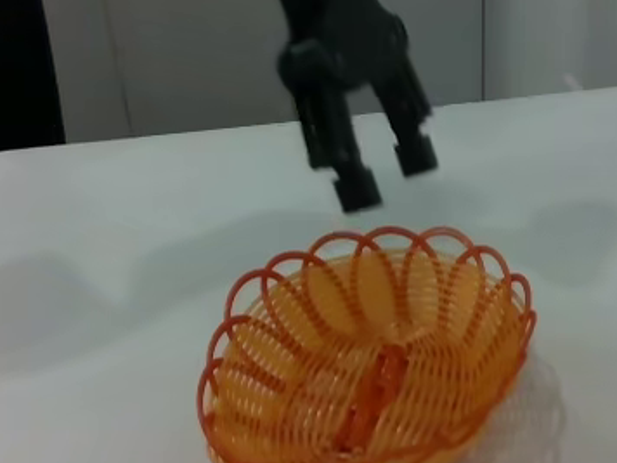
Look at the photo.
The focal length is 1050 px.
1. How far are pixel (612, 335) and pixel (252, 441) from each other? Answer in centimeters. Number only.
21.2
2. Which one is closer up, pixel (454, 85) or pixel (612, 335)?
pixel (612, 335)
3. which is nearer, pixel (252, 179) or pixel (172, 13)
pixel (252, 179)
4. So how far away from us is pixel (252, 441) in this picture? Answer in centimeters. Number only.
43.4
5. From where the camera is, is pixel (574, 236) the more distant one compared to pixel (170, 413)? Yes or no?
Yes
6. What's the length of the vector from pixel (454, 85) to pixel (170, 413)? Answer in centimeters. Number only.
158.0
